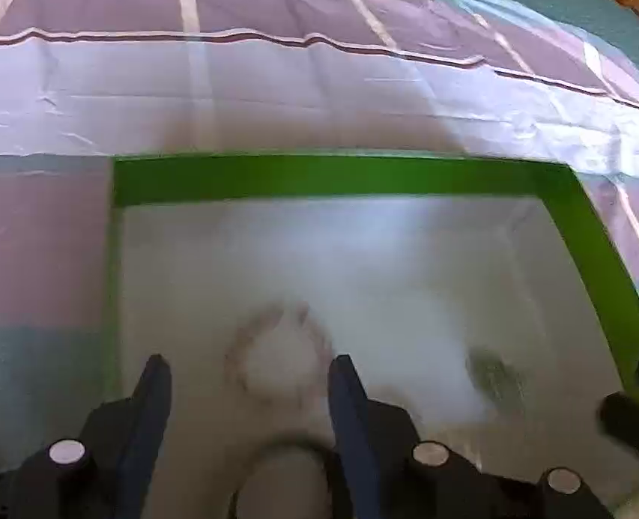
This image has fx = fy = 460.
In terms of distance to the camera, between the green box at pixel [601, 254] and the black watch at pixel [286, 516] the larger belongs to the green box.
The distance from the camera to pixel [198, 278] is 24.0cm.
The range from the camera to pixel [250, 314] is 23.8cm.
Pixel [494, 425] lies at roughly 24.2cm from the camera.
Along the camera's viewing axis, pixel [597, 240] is 25.4cm out.
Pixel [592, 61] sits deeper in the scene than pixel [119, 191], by 39.2cm.
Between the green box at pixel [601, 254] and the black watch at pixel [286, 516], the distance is 23.4cm.
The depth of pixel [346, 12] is 45.7cm.
